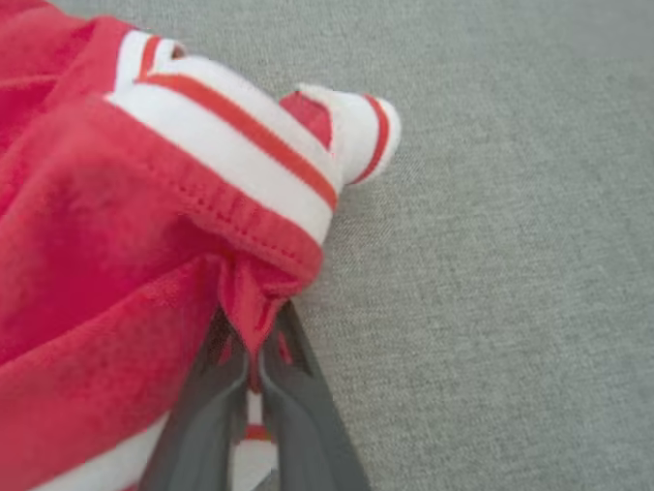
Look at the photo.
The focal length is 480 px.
The camera depth at point <55, 305> is 10 cm.
In camera coordinates, point <403, 463> has a depth of 12 cm.
The straight-line distance between point <111, 272> and point <442, 326> is 9 cm.
The estimated depth of point <442, 326> from the camera is 14 cm.
Point <461, 66> lies at roughly 20 cm from the camera.
From the viewpoint of this photo, point <111, 272> is 10 cm away.
When point <640, 352> and point <311, 237> are compared by distance to the camera, the closer is point <311, 237>.
The real-world distance between point <640, 352> and point <461, 66> is approximately 12 cm.
